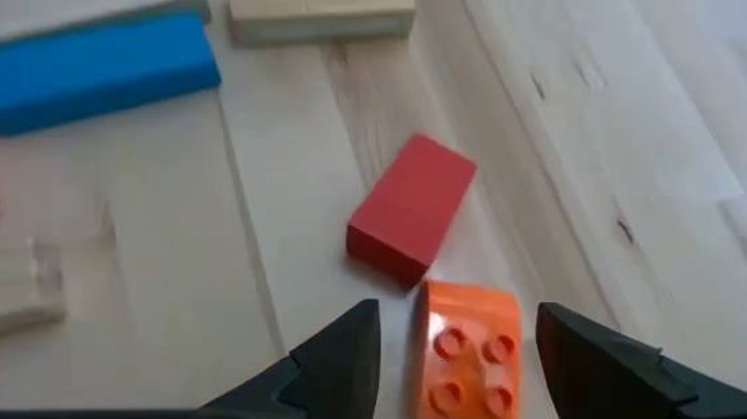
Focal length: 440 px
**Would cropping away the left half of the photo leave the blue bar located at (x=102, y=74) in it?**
No.

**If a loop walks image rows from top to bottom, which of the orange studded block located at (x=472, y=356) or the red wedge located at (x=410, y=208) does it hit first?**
The red wedge.

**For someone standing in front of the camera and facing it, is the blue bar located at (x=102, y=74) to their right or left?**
Right.

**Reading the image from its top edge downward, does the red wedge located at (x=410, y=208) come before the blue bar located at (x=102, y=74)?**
No.

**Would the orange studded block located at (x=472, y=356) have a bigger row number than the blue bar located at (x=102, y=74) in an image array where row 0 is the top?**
Yes.

